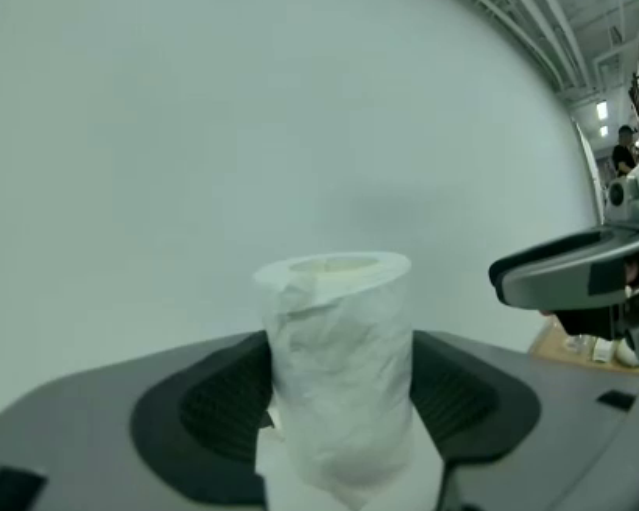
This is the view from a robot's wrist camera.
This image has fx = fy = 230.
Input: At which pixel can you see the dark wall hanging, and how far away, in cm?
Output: not in view
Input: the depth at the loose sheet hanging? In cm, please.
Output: about 7.3 centimetres
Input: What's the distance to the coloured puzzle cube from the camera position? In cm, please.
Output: not found
